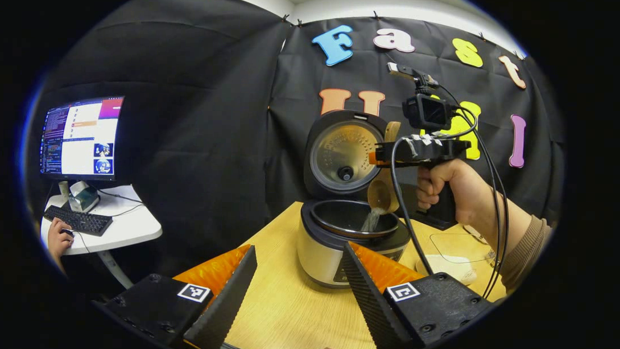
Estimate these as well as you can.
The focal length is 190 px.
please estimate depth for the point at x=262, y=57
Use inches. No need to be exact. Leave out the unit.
31
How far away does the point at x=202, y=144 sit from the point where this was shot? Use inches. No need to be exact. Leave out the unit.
27
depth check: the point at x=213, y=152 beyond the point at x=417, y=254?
yep
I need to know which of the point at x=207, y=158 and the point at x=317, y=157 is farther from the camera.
point at x=207, y=158
